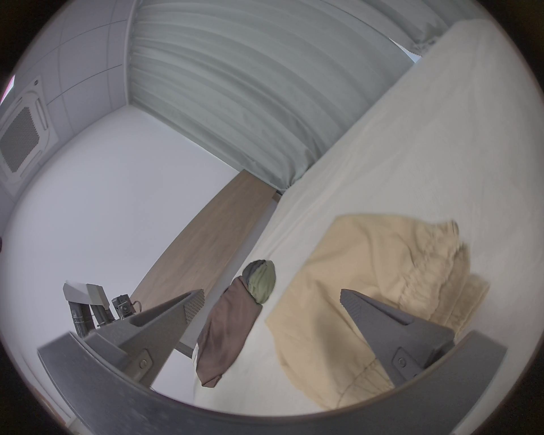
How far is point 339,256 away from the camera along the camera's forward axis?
0.641ft

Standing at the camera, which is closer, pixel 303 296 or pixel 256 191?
pixel 303 296

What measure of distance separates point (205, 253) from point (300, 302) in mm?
887

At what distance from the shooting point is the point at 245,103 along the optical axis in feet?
3.03

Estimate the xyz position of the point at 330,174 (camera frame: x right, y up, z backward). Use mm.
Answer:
(246, 181, -570)

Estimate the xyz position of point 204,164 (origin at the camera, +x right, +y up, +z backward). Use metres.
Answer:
(-0.643, 0.511, -1.289)

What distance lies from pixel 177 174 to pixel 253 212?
0.77 meters

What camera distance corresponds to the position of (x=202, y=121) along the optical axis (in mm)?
1136

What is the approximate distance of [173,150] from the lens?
1207 mm

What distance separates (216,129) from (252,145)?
37.6 cm

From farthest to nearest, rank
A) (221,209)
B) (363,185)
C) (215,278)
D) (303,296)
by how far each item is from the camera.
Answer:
(221,209), (215,278), (363,185), (303,296)

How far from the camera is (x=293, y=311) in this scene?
0.20 m

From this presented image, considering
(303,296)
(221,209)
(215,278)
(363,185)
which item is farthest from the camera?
(221,209)

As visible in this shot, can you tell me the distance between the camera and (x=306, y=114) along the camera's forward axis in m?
0.84

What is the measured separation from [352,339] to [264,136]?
1256 mm

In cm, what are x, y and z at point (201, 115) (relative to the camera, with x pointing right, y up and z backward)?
(-64.0, 93.5, -109.3)

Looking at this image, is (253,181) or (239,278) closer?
(239,278)

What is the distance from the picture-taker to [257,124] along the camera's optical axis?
102.9 cm

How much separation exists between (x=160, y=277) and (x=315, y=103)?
147.1 centimetres

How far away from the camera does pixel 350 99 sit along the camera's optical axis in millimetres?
665

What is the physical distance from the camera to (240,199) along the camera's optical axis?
4.013ft

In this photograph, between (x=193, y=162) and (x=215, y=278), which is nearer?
(x=215, y=278)

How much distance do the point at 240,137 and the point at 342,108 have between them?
0.83 meters
